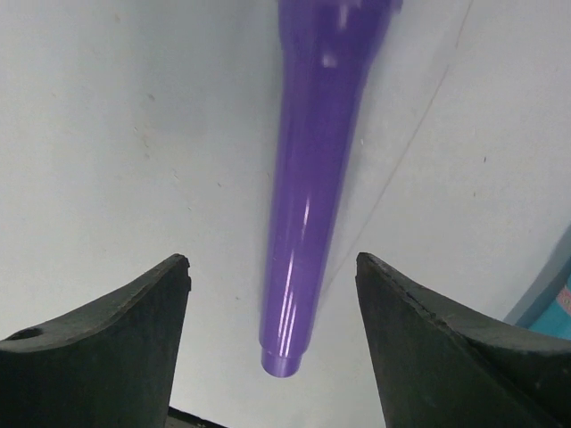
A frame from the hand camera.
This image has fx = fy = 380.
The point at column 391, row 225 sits 217 millimeters from the camera.
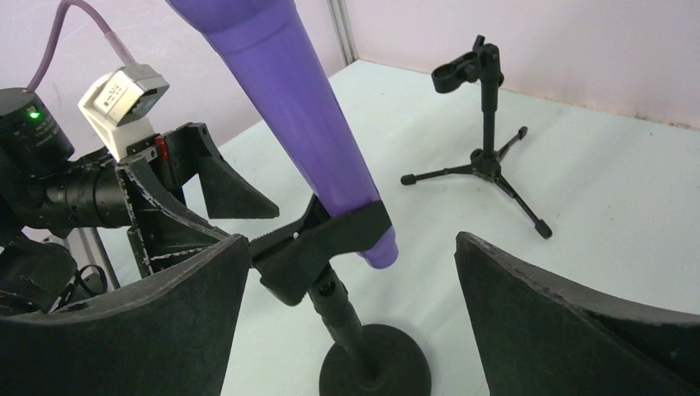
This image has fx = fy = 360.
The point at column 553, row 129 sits 549 millimeters from the camera.
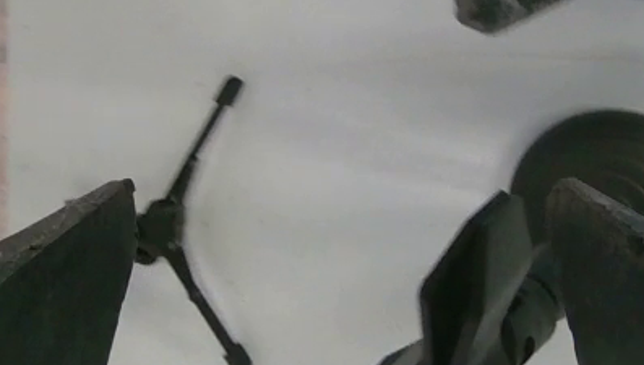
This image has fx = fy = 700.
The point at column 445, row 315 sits 167 millimeters from the camera.
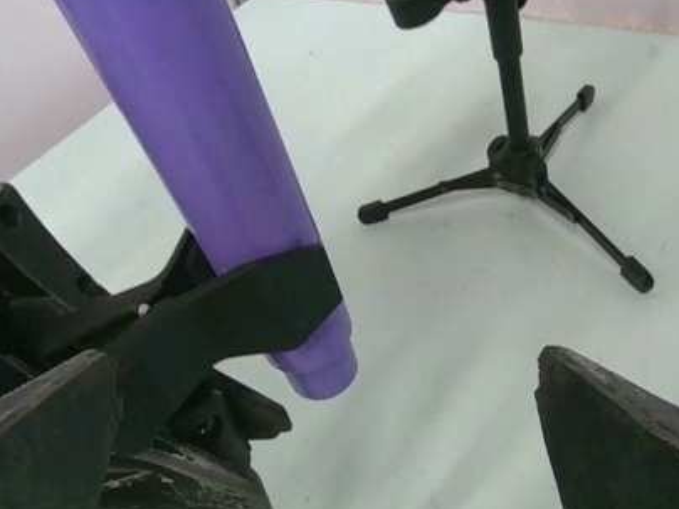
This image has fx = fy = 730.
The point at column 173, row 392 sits 199 millimeters from the camera.
